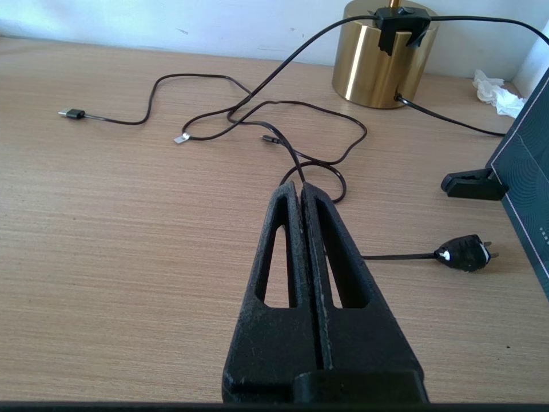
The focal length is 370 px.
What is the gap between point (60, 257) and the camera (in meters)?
0.314

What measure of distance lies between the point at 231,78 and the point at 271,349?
51.4cm

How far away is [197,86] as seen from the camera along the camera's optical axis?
51.5 cm

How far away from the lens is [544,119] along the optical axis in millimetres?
353

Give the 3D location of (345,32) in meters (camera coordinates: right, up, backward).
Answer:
(0.092, 0.225, -0.479)

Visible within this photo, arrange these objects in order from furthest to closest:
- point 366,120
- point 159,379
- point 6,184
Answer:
point 366,120 > point 6,184 > point 159,379

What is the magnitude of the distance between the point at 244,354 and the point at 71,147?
1.373 ft

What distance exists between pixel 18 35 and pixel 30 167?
12.99 inches

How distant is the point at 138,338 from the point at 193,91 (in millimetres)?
346

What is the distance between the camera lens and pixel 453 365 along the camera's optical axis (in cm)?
28.0

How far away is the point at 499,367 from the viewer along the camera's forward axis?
281 millimetres

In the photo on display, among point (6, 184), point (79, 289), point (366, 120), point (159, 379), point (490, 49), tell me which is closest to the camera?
point (159, 379)

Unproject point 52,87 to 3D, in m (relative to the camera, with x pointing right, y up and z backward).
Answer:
(-0.299, 0.160, -0.488)

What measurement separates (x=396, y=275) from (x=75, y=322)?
10.58 inches

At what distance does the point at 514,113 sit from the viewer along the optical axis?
0.507 m

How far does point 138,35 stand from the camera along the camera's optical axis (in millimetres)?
565

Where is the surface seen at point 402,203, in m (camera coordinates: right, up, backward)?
(0.135, 0.002, -0.393)

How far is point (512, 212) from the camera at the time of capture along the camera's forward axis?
0.388 meters

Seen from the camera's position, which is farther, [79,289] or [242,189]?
[242,189]

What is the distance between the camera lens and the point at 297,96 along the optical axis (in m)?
0.518

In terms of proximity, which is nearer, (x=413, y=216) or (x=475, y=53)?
(x=413, y=216)

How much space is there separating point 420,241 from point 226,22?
0.419m
